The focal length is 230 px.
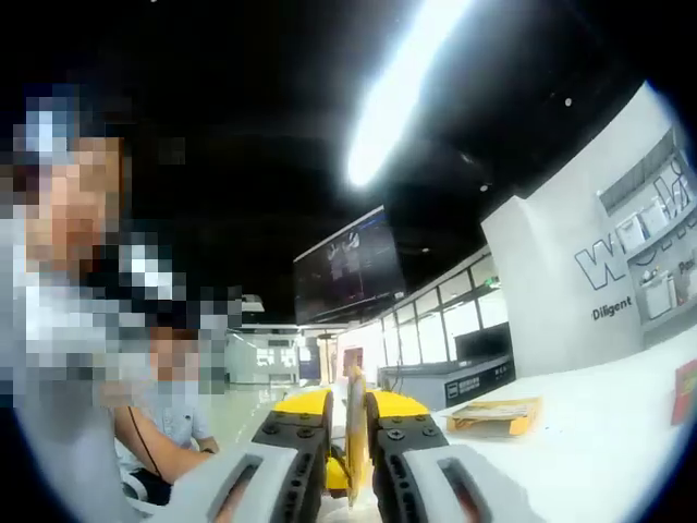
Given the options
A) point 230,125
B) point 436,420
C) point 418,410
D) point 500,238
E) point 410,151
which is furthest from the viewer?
point 500,238

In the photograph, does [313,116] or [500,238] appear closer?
[313,116]

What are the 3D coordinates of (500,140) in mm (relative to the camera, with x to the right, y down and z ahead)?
(1579, -1521, 1694)

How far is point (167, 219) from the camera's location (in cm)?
223.7

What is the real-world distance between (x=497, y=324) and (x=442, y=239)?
5.427ft

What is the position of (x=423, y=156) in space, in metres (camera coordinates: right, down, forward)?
(0.738, -1.306, 2.019)

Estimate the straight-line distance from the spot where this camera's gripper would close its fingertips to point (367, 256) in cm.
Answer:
72.7

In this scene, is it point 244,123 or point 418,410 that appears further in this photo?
point 244,123

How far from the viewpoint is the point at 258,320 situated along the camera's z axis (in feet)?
16.302

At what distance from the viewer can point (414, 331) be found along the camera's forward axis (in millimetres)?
5320

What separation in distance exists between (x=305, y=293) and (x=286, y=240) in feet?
7.237

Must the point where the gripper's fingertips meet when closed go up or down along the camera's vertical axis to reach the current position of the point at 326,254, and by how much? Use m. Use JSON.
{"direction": "up", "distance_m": 0.183}

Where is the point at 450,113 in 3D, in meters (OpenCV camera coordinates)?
(0.904, -1.549, 1.528)

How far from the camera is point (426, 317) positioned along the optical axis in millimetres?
5063

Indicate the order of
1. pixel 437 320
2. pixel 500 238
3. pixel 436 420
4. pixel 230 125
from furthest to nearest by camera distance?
pixel 437 320
pixel 500 238
pixel 230 125
pixel 436 420

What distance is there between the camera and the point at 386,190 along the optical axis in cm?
242.9

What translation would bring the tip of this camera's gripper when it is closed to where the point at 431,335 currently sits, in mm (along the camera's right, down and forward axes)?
(1787, 1089, 4704)

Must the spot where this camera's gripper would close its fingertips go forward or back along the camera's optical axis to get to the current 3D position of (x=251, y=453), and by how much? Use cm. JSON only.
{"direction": "back", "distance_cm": 7.5}

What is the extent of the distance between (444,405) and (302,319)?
1.791 m

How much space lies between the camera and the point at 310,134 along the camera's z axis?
1.741 meters

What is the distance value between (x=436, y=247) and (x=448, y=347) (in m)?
2.102

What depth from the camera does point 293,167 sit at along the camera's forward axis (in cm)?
205.8

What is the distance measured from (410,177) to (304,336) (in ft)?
12.942

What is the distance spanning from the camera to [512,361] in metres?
2.308

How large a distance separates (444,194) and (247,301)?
4.329 metres

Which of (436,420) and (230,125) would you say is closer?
(436,420)

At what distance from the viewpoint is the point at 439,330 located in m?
4.607
